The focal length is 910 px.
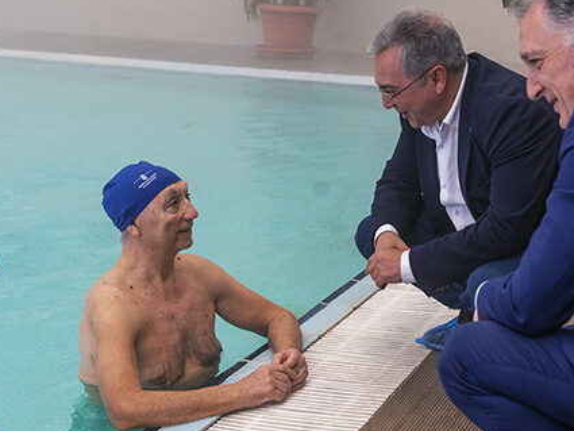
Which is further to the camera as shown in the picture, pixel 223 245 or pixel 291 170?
pixel 291 170

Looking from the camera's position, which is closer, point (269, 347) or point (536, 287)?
point (536, 287)

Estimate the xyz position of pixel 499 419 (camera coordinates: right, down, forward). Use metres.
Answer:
(0.49, 0.47, 2.09)

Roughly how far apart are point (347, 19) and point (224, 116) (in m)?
5.86

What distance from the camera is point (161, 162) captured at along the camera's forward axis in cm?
821

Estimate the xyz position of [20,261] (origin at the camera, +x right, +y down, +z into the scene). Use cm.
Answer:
(-167, 29, 582)

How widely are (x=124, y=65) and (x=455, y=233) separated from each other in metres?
10.3

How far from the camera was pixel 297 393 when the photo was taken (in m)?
3.01

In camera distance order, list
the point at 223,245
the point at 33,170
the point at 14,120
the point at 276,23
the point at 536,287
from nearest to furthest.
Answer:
the point at 536,287
the point at 223,245
the point at 33,170
the point at 14,120
the point at 276,23

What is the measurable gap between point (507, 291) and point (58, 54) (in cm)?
1197

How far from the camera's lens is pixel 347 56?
1476cm

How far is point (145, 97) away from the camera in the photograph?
10.9 metres

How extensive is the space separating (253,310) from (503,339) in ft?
5.10

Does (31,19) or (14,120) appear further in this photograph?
(31,19)

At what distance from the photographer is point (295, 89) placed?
11569 millimetres

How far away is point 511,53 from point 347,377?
12.0 m

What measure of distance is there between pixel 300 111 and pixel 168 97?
5.44ft

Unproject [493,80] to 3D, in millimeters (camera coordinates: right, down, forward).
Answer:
(718, -470, 3136)

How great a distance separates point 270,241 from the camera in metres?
6.45

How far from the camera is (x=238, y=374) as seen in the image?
3.19 meters

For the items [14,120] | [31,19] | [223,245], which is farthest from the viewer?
[31,19]

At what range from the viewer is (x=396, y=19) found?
3.09 meters

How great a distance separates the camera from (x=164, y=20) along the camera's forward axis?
16267 millimetres
